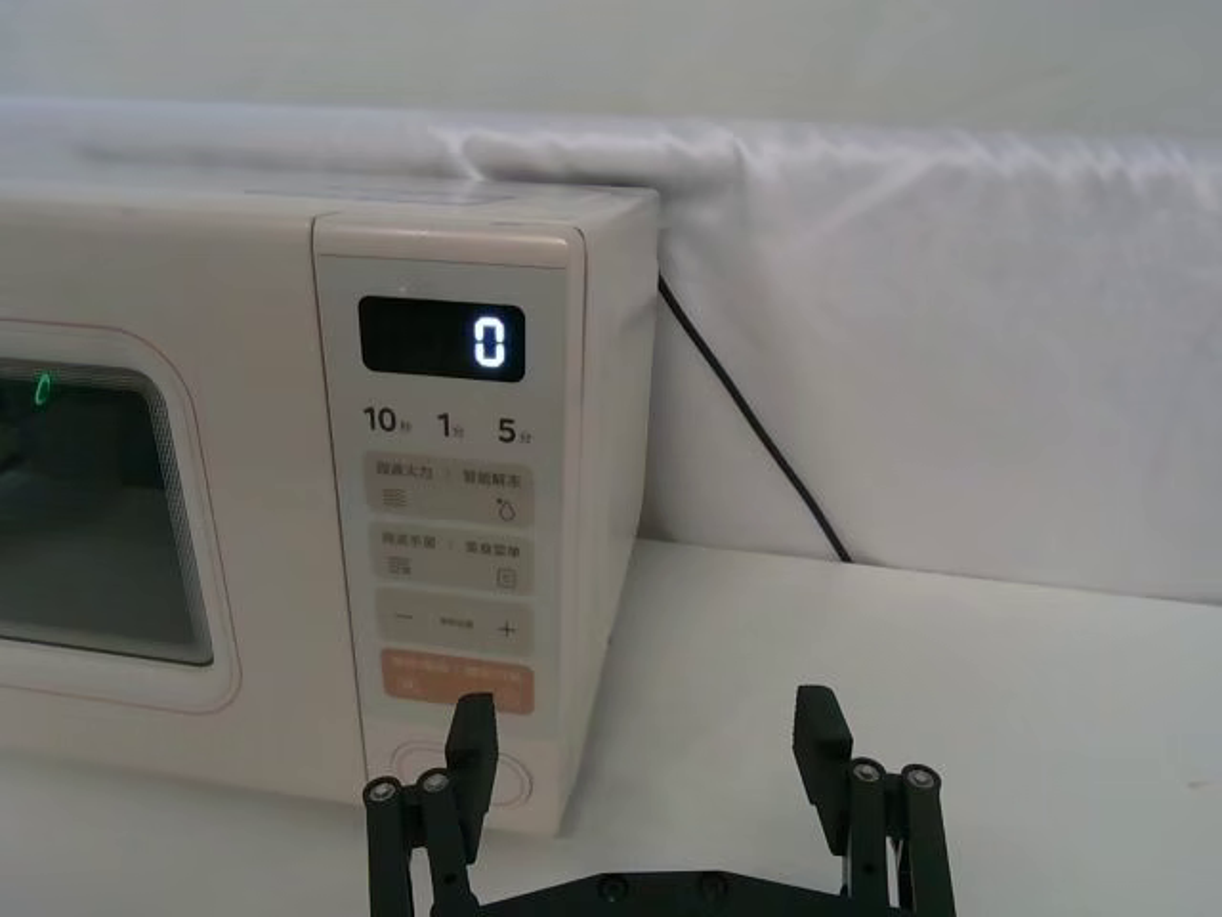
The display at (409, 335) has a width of 23 millimetres.
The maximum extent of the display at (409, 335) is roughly 51 millimetres.
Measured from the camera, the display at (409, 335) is 232 millimetres away.
